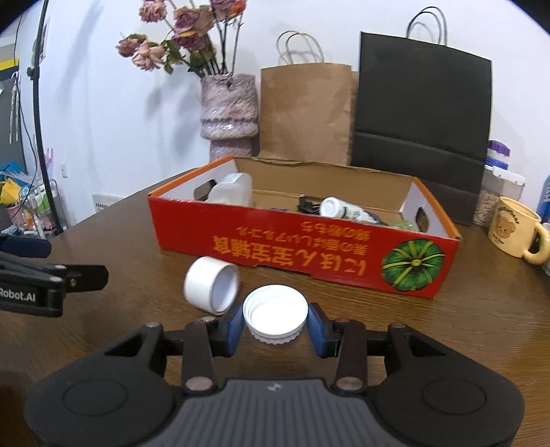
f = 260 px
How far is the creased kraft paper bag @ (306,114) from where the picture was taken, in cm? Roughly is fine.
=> 46 cm
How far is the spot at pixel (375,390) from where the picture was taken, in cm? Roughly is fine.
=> 5 cm
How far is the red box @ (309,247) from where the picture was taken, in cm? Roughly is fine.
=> 23 cm
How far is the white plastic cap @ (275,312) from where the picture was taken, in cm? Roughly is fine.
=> 14 cm
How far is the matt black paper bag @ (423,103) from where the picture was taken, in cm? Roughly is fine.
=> 33 cm
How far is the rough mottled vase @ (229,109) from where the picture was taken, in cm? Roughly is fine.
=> 47 cm
